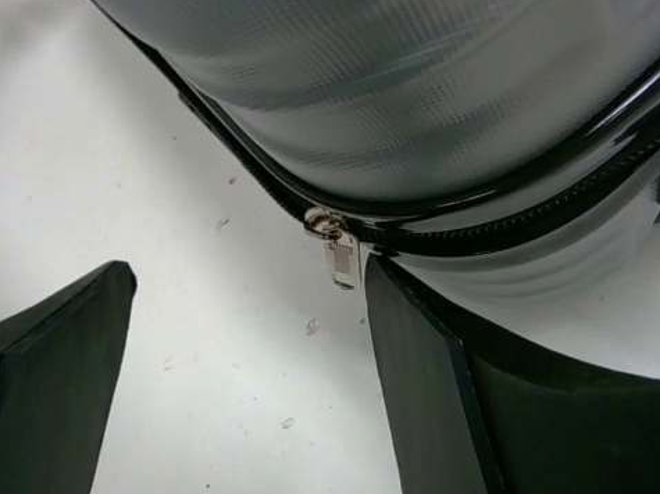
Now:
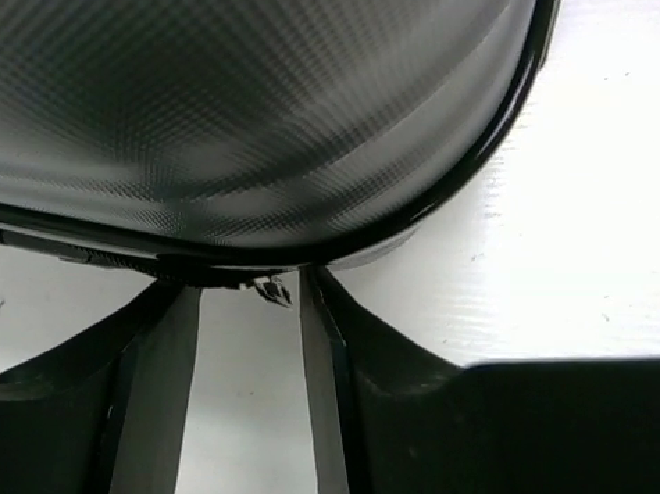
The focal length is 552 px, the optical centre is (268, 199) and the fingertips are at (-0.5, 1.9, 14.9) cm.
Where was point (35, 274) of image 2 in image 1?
[259, 208]
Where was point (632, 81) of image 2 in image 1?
out of view
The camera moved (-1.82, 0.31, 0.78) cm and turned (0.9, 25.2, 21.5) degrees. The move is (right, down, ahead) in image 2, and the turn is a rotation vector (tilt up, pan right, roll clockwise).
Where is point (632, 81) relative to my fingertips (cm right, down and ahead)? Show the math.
In image 1: out of view, so can't triangulate
Depth by eye ~ 21.5 cm
Right of the camera ~ 14.4 cm
Down from the camera ~ -4.7 cm
From the fingertips = (right, down, depth) - fingertips = (14.4, -4.7, 21.5) - (-0.5, 1.9, 14.9) = (14.9, -6.6, 6.6) cm
Would the fingertips close on that exact spot? no
